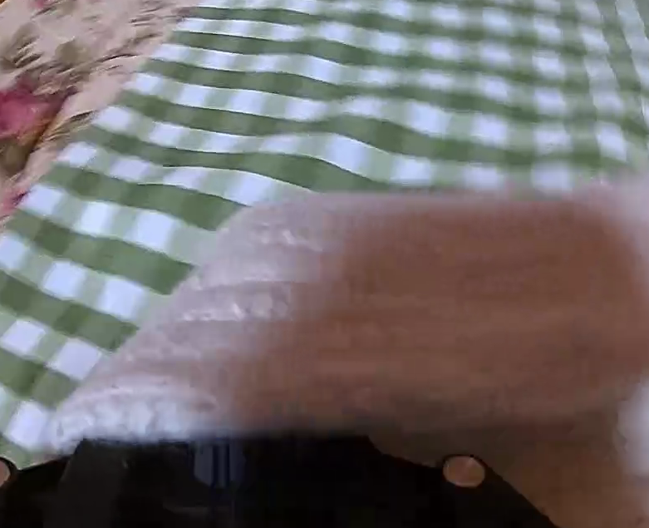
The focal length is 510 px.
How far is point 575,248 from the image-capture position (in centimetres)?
15.5

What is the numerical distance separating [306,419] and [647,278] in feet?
0.40

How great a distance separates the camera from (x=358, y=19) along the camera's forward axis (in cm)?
25.3

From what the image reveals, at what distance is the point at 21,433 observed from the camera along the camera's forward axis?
13.2 centimetres

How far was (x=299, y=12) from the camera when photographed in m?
0.26

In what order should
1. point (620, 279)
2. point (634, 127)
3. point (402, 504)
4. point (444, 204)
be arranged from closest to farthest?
point (402, 504) < point (620, 279) < point (444, 204) < point (634, 127)

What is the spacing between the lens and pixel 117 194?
7.55 inches

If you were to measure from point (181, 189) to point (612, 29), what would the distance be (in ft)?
0.82

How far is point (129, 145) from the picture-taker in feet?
0.68

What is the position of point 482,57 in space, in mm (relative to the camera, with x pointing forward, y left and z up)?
(228, -81, 96)

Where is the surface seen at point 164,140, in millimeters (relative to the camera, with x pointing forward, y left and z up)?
(210, 69, 54)

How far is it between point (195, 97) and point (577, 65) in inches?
7.59

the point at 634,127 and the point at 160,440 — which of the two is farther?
the point at 634,127

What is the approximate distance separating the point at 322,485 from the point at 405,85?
0.19 m

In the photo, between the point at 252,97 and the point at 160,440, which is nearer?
the point at 160,440

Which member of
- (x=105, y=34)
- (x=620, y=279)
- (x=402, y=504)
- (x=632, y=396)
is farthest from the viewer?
(x=105, y=34)

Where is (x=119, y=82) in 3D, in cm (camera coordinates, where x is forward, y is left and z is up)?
(23.2, 10.3, 9.2)

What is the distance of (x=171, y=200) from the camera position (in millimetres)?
190

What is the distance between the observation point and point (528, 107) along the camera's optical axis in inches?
8.18

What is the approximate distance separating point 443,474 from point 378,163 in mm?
137

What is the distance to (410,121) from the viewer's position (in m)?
0.21

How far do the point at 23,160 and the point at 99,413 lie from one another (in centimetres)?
16.5
